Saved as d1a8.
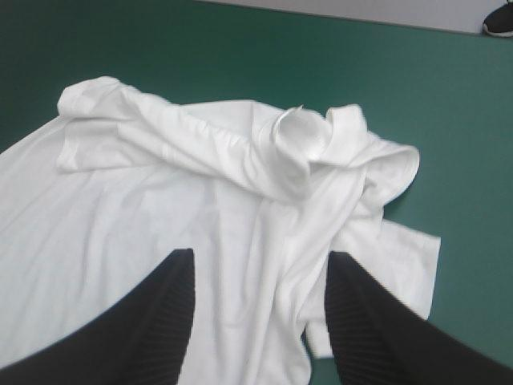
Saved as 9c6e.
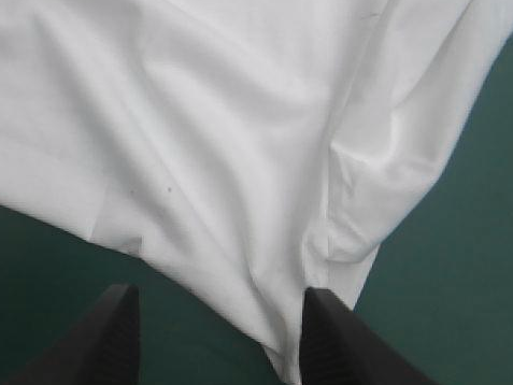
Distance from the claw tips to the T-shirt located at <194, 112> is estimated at 18.5 cm.
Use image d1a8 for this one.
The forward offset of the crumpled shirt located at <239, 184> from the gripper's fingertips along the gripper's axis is 30.1 cm.
